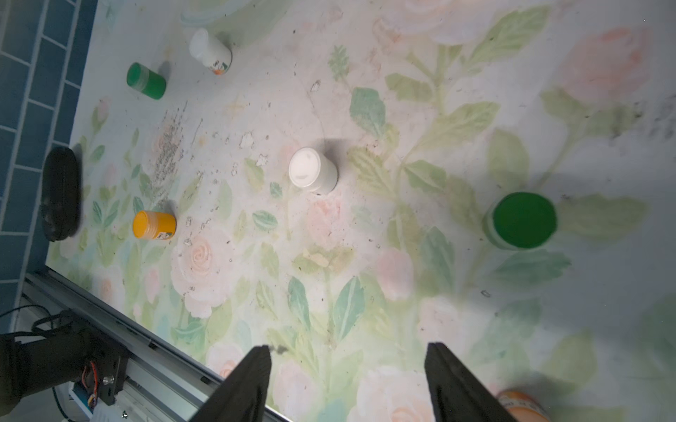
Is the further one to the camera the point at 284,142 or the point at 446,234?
the point at 284,142

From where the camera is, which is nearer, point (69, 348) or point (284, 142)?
point (284, 142)

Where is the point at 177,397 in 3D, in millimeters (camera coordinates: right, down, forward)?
(-196, 199, 282)

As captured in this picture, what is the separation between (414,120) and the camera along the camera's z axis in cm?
20.3

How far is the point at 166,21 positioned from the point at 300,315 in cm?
47.2

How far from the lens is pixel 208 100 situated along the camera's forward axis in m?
0.315

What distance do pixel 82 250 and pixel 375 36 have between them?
0.559m

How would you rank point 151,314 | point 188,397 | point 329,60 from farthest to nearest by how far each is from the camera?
point 151,314, point 188,397, point 329,60

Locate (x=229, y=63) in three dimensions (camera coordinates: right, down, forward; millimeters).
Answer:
(-145, -187, 305)

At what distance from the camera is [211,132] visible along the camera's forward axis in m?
0.305

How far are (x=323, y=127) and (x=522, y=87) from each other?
0.541 feet

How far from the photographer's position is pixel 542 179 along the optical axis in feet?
0.537

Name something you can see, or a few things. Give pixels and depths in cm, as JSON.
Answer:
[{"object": "orange can", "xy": [524, 405], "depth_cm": 14.4}]

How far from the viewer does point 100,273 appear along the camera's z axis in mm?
381

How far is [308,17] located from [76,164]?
19.78 inches

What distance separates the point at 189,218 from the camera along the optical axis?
30.5 centimetres

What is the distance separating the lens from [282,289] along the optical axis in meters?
0.238

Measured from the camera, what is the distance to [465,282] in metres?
0.176
